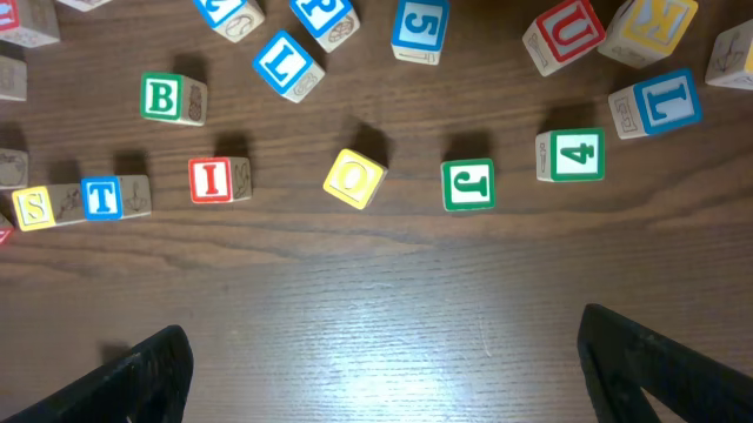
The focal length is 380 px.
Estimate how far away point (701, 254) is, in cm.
24.6
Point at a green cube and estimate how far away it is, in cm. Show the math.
Location: (173, 94)
Endpoints: (171, 123), (176, 74)
Apparent size = sqrt((176 - 171)^2 + (123 - 74)^2) = 49 px
Real size: about 3.2 cm
Depth = focal length * real size / apparent size = 380 * 3.2 / 49 = 24.8 cm
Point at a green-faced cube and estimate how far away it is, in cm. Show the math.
Location: (571, 156)
Endpoints: (569, 129), (572, 181)
Apparent size = sqrt((572 - 569)^2 + (181 - 129)^2) = 52 px
Real size: about 3.0 cm
Depth = focal length * real size / apparent size = 380 * 3.0 / 52 = 21.9 cm
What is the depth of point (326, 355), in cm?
28.8
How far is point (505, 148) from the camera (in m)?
0.255
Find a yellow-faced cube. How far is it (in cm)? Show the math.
Location: (357, 174)
Endpoints: (342, 200), (366, 157)
Apparent size = sqrt((366 - 342)^2 + (200 - 157)^2) = 49 px
Real size: about 3.1 cm
Depth = focal length * real size / apparent size = 380 * 3.1 / 49 = 24.0 cm
